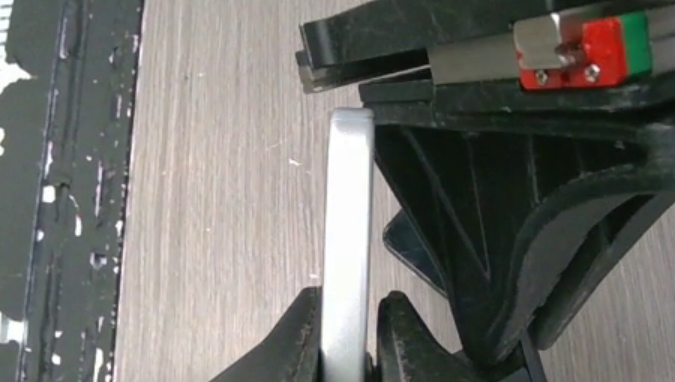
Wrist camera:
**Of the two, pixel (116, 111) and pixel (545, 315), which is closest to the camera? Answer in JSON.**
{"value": "pixel (545, 315)"}

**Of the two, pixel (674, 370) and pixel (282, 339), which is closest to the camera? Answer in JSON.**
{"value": "pixel (282, 339)"}

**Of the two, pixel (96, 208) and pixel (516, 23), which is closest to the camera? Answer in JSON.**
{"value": "pixel (516, 23)"}

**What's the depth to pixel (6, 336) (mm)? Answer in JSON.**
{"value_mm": 425}

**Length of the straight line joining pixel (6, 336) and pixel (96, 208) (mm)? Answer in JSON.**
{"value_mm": 100}

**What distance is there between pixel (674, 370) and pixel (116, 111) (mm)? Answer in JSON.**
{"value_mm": 402}

